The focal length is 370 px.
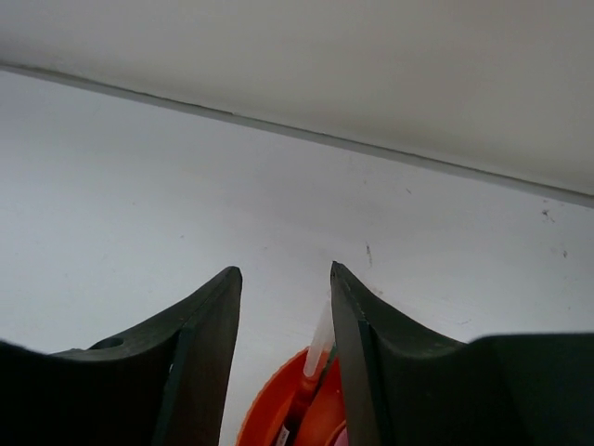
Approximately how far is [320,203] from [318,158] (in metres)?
0.063

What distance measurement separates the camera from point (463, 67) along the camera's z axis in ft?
1.035

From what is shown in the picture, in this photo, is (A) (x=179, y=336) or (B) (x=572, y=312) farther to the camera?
(B) (x=572, y=312)

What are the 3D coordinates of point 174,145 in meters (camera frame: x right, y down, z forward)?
(-0.147, -0.095, 0.436)

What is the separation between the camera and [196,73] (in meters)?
0.446

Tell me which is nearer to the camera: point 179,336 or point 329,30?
point 179,336

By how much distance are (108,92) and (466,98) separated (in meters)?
0.454

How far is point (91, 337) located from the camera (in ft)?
1.032

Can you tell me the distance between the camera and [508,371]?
0.104ft

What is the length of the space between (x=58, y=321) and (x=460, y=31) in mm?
424

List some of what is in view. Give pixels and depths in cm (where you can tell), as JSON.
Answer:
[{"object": "clear-tipped pen", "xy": [318, 339]}, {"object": "orange tub", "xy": [275, 413], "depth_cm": 19.7}]

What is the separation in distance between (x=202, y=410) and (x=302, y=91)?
373 mm

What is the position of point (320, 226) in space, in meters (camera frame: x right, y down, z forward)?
(0.021, 0.001, 0.361)

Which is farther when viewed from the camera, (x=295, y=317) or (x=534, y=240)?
(x=534, y=240)

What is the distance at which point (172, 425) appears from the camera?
68mm

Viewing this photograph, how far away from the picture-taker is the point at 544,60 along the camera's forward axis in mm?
287

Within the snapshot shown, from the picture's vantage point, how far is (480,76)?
0.317 meters

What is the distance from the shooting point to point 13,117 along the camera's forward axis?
0.485 metres
